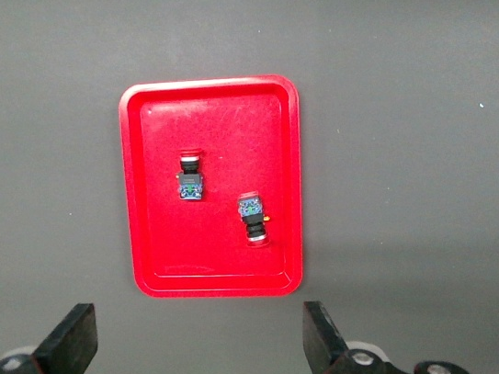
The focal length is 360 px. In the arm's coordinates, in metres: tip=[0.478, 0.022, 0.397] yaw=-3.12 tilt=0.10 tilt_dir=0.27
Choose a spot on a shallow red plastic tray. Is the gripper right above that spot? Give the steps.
Shallow red plastic tray: pixel (193, 251)
Spot straight below the gripper: (239, 205)
Gap right in the image ≈ -0.078 m
Gap up in the image ≈ -0.079 m
Image right, in the arm's axes = (cos(yaw), sin(yaw)) = (cos(-3.12), sin(-3.12)) = (-1.000, -0.022)
Image up, in the arm's axes = (-sin(yaw), cos(yaw)) = (0.022, -1.000)
Move = gap right × image right + gap up × image up = -0.078 × (-1.000, -0.022) + (-0.079) × (0.022, -1.000) = (0.076, 0.081) m
Goal = tip + move = (0.478, 0.022) + (0.076, 0.081) = (0.554, 0.103) m
Distance to move = √(0.076² + 0.081²) = 0.111 m
Lined up (within 0.02 m)? 0.111 ≥ 0.02, so no
